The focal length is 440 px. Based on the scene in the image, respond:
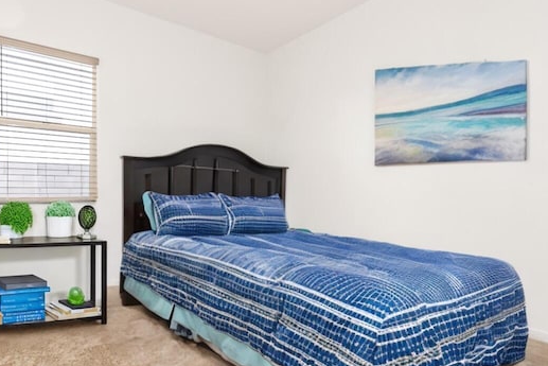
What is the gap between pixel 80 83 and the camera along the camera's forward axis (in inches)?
138

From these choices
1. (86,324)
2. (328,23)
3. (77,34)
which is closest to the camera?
(86,324)

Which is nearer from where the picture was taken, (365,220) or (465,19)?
(465,19)

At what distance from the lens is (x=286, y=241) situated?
2.96 meters

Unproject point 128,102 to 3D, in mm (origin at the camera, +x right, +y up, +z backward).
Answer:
(-1249, 692, -3754)

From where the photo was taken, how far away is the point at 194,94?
4210 mm

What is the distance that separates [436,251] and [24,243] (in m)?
2.43

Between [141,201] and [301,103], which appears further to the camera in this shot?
[301,103]

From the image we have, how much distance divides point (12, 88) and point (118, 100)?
793mm

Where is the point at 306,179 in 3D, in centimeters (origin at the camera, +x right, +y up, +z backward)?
(32, 3, -437)

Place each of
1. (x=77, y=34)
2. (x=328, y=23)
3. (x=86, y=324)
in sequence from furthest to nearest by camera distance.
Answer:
(x=328, y=23) > (x=77, y=34) > (x=86, y=324)

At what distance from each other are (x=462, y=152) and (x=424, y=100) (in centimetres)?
50

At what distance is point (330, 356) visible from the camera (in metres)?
1.48

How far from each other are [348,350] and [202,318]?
1.07m

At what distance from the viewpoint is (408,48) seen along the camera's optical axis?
11.4 feet

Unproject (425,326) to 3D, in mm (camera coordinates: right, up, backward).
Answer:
(518, -490, -1513)

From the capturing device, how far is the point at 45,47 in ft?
10.8

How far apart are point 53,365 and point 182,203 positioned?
4.79 ft

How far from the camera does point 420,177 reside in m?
3.37

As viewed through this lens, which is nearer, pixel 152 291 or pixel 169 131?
pixel 152 291

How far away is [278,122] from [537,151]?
99.8 inches

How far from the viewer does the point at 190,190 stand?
3.96 metres

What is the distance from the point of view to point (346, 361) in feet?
4.66
